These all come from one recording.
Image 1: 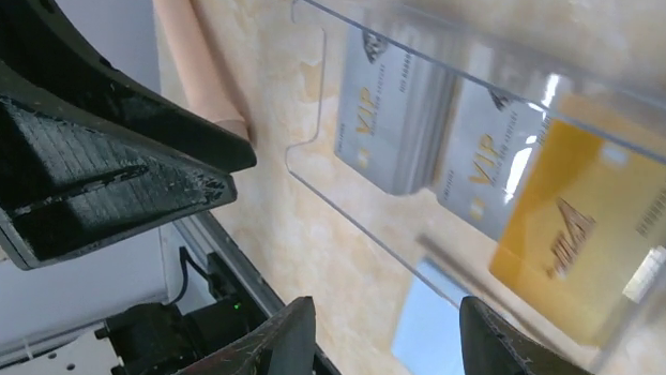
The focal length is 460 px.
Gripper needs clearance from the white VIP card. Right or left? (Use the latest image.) left
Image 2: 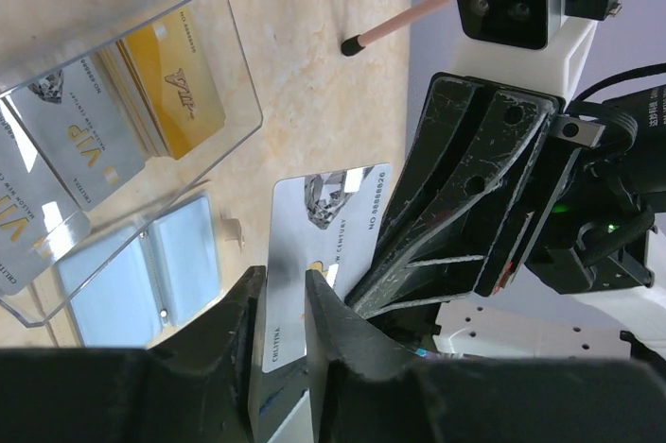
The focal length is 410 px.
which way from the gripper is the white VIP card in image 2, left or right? left
